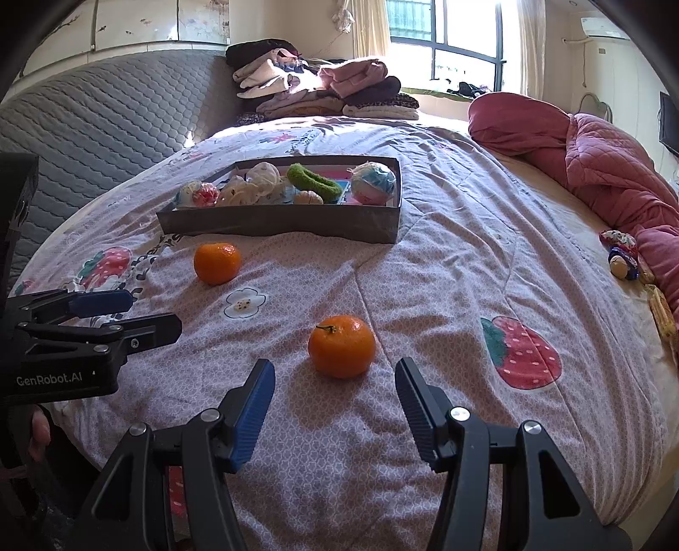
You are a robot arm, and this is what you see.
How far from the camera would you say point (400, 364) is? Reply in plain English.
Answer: It's roughly 0.109 m from the lens.
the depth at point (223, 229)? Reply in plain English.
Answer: It's about 0.268 m away.
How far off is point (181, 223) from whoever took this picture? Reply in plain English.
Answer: That's 0.272 m.
